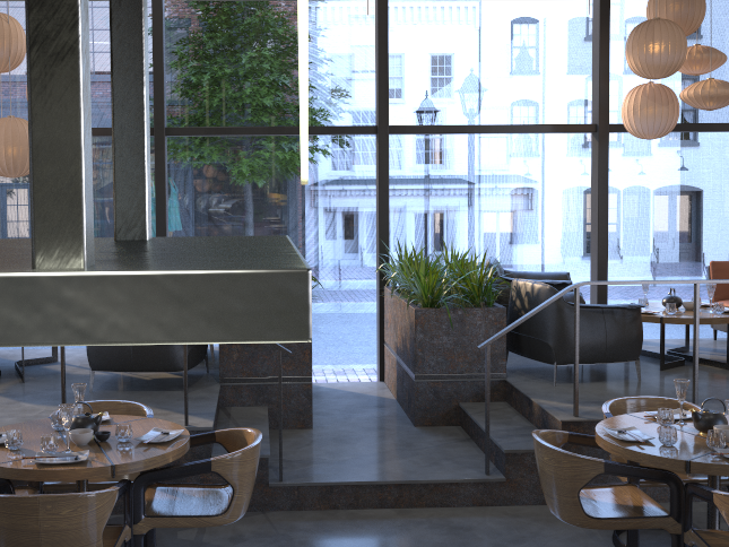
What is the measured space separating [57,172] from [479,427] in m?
6.67

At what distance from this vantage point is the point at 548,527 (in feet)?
19.6

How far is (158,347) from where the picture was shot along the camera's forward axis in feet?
23.1

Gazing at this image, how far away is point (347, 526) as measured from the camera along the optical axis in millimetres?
5956

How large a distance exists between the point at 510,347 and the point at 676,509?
3.25 m

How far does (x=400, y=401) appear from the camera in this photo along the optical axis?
27.6 feet

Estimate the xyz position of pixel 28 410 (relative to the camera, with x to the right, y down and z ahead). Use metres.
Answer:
(-2.22, 0.91, 6.53)

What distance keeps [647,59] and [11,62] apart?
4.97m

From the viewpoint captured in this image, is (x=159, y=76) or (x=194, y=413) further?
(x=159, y=76)

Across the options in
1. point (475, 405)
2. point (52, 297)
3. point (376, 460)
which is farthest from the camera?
point (475, 405)

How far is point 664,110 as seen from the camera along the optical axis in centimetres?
841

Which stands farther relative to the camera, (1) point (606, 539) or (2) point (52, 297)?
(1) point (606, 539)

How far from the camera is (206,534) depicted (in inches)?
228

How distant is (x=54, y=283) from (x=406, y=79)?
86.6 feet

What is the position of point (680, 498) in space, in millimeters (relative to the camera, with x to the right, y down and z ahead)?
(1465, 1047, 4794)

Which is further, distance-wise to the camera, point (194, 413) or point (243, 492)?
point (194, 413)

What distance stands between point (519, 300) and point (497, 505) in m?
1.92

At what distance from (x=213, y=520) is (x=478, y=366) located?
11.0ft

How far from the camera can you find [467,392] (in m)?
7.70

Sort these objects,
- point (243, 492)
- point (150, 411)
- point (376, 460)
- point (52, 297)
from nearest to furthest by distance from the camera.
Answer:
point (52, 297) < point (243, 492) < point (150, 411) < point (376, 460)

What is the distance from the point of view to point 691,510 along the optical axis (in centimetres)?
464

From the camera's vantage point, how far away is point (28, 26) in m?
0.54

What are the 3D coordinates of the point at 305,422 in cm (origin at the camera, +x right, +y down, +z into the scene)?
(-45, 112, 758)
